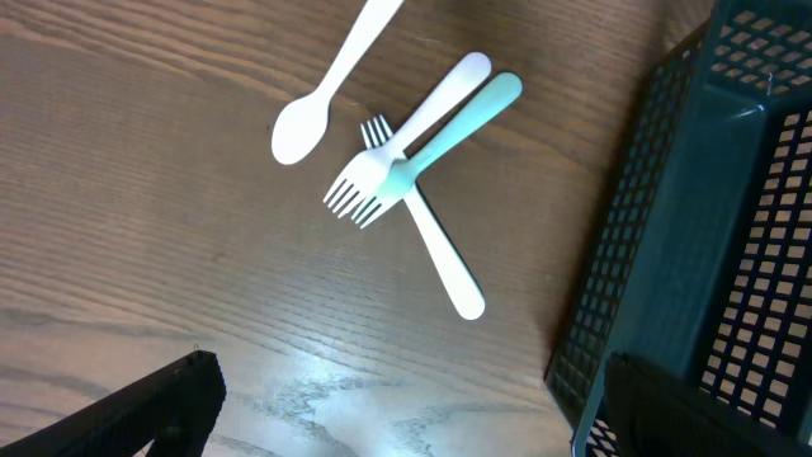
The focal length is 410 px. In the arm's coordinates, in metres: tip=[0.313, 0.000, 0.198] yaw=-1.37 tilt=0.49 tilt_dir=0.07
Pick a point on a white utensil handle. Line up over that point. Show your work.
White utensil handle: pixel (463, 291)
Spot straight below the gripper: (387, 282)
Gap right in the image: about 0.056 m
Gap up in the image: about -0.006 m
Image right, in the arm's axes = (cos(yaw), sin(yaw)) = (cos(-1.37), sin(-1.37)) = (0.199, -0.980)
Image up, in the arm's axes = (-sin(yaw), cos(yaw)) = (0.980, 0.199)
Move = gap right * image right + gap up * image up = 0.056 * (0.199, -0.980) + (-0.006) * (0.980, 0.199) = (0.005, -0.056) m
Goal = tip + move = (0.313, 0.000) + (0.005, -0.056) = (0.318, -0.056) m
Length of the move = sqrt(0.005^2 + (-0.056)^2) = 0.056 m
Lined up to begin with (within 0.02 m)? 0.056 >= 0.02, so no
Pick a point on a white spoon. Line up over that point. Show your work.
White spoon: pixel (300, 127)
Spot straight below the gripper: (387, 282)
Gap right in the image: about -0.063 m
Gap up in the image: about 0.112 m
Image right, in the arm's axes = (cos(yaw), sin(yaw)) = (cos(-1.37), sin(-1.37)) = (0.199, -0.980)
Image up, in the arm's axes = (-sin(yaw), cos(yaw)) = (0.980, 0.199)
Move = gap right * image right + gap up * image up = -0.063 * (0.199, -0.980) + 0.112 * (0.980, 0.199) = (0.097, 0.084) m
Goal = tip + move = (0.313, 0.000) + (0.097, 0.084) = (0.410, 0.084) m
Length of the move = sqrt(0.097^2 + 0.084^2) = 0.128 m
Lined up to begin with (within 0.02 m)? 0.128 >= 0.02, so no
